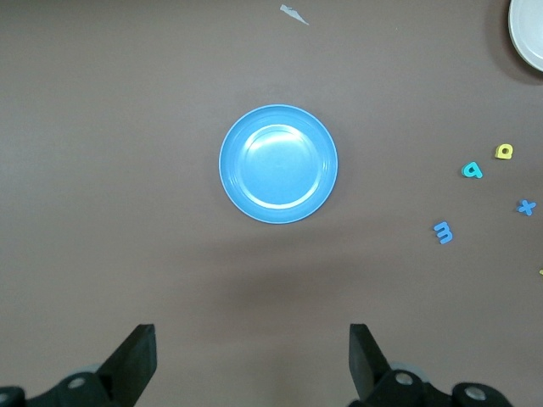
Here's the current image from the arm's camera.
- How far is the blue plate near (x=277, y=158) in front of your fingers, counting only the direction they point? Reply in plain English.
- Looks like 411 millimetres.
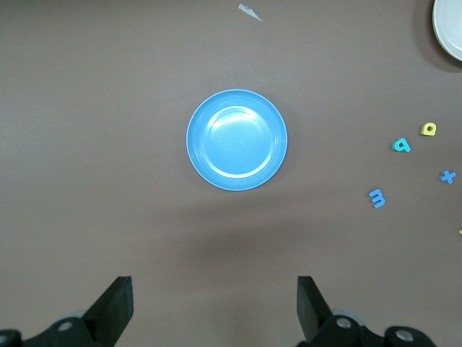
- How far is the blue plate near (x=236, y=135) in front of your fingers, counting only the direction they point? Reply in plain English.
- Looks like 411 millimetres.
